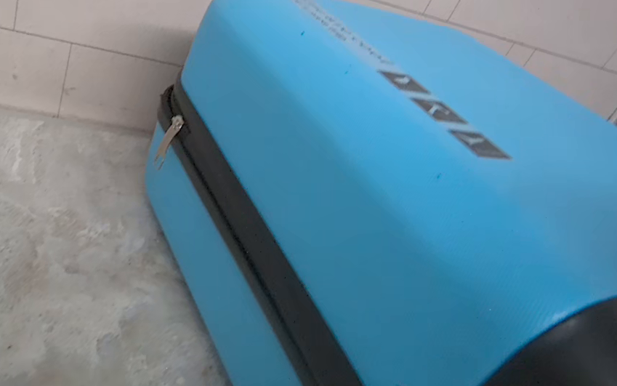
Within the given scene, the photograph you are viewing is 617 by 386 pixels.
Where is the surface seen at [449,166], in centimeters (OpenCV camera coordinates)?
(5.9, -1.2, 24.8)

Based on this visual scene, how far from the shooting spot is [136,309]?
0.354 m

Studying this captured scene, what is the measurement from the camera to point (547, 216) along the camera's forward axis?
0.797ft

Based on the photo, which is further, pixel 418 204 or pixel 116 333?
pixel 116 333

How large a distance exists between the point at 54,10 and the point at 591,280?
452mm

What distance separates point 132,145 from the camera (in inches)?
19.44

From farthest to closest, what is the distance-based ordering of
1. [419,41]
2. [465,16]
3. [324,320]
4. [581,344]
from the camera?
[465,16]
[419,41]
[324,320]
[581,344]

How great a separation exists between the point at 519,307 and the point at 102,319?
253 mm

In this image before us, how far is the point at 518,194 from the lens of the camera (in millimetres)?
248

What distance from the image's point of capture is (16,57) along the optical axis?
43.7 cm

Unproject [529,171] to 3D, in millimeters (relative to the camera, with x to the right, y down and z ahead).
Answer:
(101, -12, 277)

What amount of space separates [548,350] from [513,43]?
575mm

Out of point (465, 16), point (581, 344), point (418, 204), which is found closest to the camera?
point (581, 344)

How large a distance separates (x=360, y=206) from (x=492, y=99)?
14.5 cm

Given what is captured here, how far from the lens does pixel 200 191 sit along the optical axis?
35.0 centimetres

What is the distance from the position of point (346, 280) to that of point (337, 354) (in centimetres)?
3.4

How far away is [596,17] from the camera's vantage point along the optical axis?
0.734 meters

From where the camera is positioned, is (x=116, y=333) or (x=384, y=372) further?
(x=116, y=333)

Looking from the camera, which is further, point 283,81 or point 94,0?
point 94,0

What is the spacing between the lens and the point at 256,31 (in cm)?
32.4

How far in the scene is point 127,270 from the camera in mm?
375

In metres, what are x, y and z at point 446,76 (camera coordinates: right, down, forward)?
(0.085, -0.073, 0.354)

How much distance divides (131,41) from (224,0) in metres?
0.182
